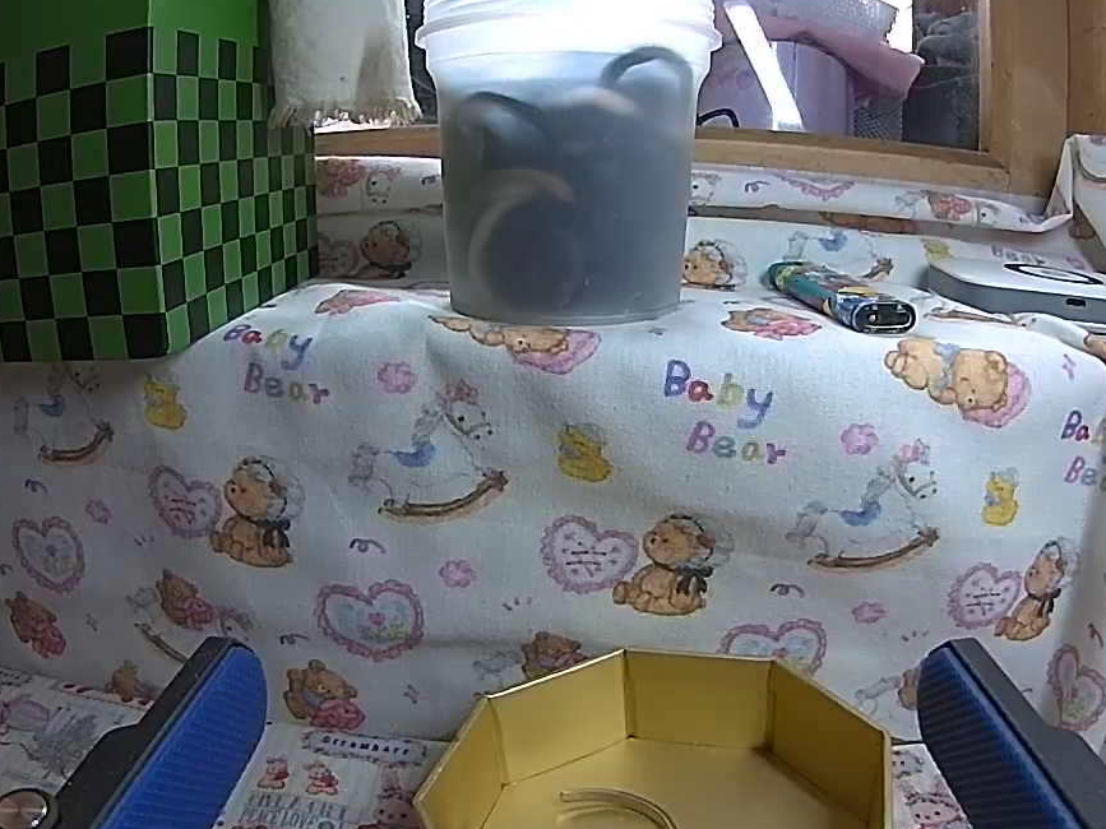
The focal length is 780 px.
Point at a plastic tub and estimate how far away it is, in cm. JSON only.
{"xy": [568, 72], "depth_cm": 20.3}
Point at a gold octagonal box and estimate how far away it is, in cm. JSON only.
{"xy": [773, 781], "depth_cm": 22.7}
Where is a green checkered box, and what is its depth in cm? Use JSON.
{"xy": [51, 153], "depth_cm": 17.3}
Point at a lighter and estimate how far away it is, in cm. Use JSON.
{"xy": [851, 302], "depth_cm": 23.4}
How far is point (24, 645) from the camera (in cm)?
25.2
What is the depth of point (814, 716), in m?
0.218
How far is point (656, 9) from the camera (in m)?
0.201
